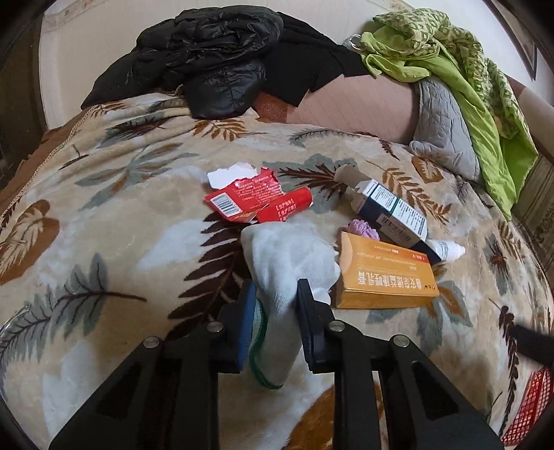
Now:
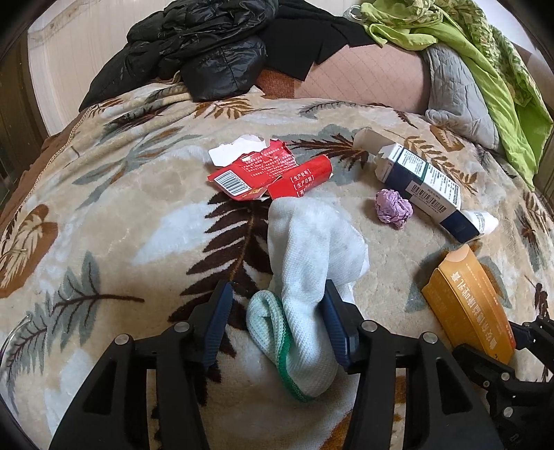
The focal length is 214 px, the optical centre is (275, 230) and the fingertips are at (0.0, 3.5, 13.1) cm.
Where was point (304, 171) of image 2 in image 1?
[288, 201]
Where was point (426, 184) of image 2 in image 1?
[394, 217]
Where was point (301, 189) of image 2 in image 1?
[284, 216]
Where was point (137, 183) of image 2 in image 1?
[143, 197]
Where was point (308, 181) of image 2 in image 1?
[290, 210]
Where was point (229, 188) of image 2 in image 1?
[223, 209]
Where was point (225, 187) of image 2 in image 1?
[220, 208]
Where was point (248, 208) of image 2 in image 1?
[238, 228]
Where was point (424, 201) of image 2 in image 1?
[392, 231]
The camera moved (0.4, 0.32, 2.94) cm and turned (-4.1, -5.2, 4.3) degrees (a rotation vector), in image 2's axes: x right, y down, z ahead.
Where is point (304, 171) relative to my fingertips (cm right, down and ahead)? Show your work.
In image 1: (288, 201)
Lens distortion: too large to triangulate
Depth: about 14.9 cm
Right of the camera = (x - centre x) * depth / focal length = (304 - 275) * 14.9 / 214 = 2.0 cm
Down from the camera = (y - centre y) * depth / focal length = (171 - 230) * 14.9 / 214 = -4.1 cm
Offset = (right, down, depth) - fingertips = (2.0, -4.1, 14.9) - (0.0, 3.5, 13.1) = (2.0, -7.6, 1.8) cm
Between the fingers? no
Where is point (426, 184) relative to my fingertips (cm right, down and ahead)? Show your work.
In image 1: (394, 217)
Lens distortion: too large to triangulate
Depth: about 13.9 cm
Right of the camera: about 12.2 cm
Down from the camera: about -3.7 cm
Offset = (right, down, depth) - fingertips = (12.2, -3.7, 13.9) - (0.0, 3.5, 13.1) = (12.2, -7.2, 0.8) cm
Between the fingers? no
